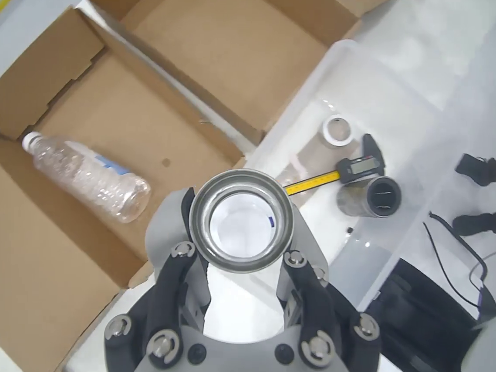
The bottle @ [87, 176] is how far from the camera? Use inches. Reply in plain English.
From the lens, the bottle @ [87, 176] is about 10 in away.
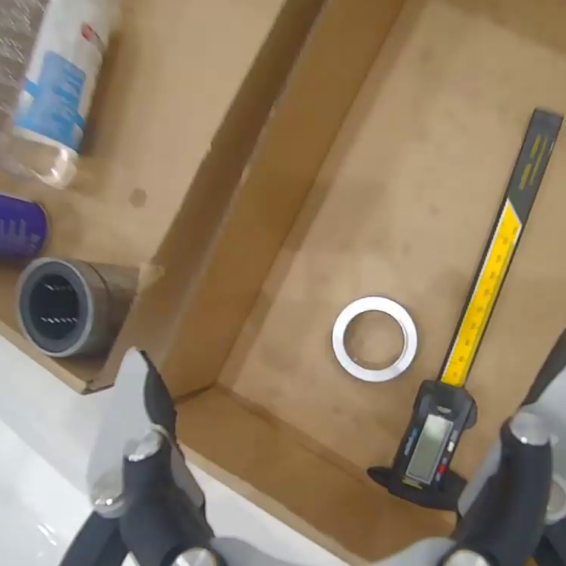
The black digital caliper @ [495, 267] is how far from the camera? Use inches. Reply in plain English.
From the lens, the black digital caliper @ [495, 267] is about 8 in away.
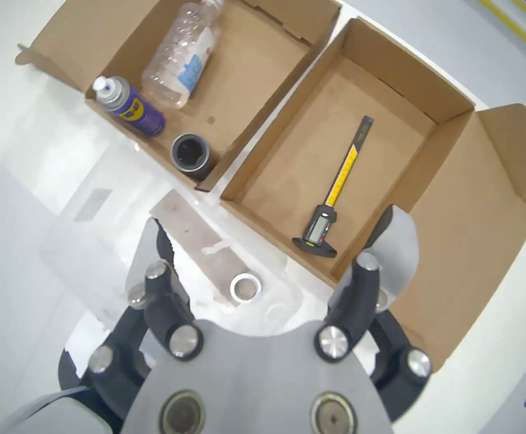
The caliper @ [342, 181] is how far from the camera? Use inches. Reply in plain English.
From the lens, the caliper @ [342, 181] is about 12 in away.
